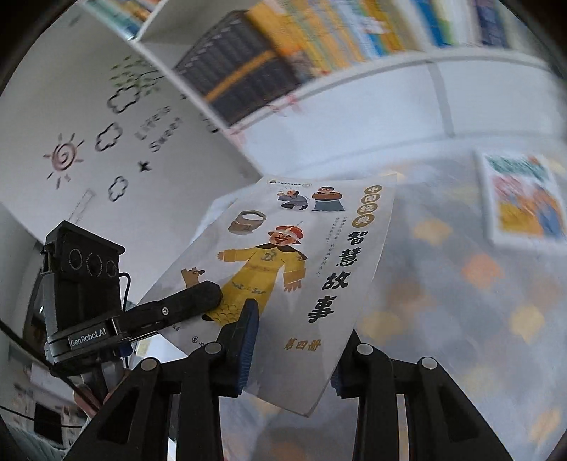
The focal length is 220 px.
(1) How far from the camera would you say pixel [402, 266] is? Tell me briefly.
Solution: The camera's distance to pixel [402, 266] comes out to 25.3 centimetres.
(2) what is distance of pixel [439, 187] to the camera
Tell me briefly.
Solution: From the lens, pixel [439, 187] is about 27.4 centimetres away.
(3) For this image, determine the depth of pixel [150, 277]. Answer in a sentence.
Solution: In this image, the depth of pixel [150, 277] is roughly 129.9 centimetres.
(4) Which is nearer in depth, pixel [439, 179] or pixel [137, 122]? Answer in a sentence.
Solution: Pixel [439, 179] and pixel [137, 122] differ in depth, and the closer of them is pixel [439, 179].
(5) For this image, determine the depth of pixel [324, 435]. Answer in a sentence.
Solution: Seen from the camera, pixel [324, 435] lies at a depth of 18.6 centimetres.
(6) Estimate the distance between the camera and pixel [268, 151]. Tell me briefly.
Solution: The z-distance from the camera to pixel [268, 151] is 51.7 centimetres.
